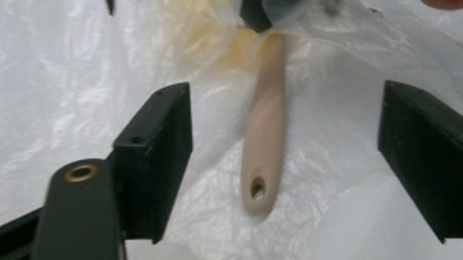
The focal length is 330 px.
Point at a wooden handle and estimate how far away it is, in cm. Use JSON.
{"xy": [263, 153], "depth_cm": 19.4}
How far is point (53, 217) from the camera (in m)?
0.054
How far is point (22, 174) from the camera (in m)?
0.189
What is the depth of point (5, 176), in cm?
18.9
